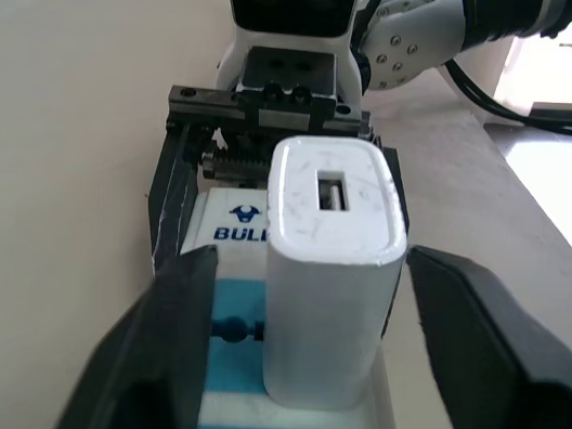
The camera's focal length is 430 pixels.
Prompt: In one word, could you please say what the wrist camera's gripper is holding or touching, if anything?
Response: Charger

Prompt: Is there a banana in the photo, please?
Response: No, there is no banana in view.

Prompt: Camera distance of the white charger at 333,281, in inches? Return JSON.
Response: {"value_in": 3.1}

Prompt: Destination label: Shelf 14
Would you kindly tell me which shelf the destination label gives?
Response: Shelf 14

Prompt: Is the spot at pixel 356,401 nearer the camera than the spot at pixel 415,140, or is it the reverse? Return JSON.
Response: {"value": "spot at pixel 356,401"}

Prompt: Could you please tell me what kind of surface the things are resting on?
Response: A plain, light-coloured flat surface

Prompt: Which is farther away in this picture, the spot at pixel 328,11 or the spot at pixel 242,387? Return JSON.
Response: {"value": "spot at pixel 328,11"}

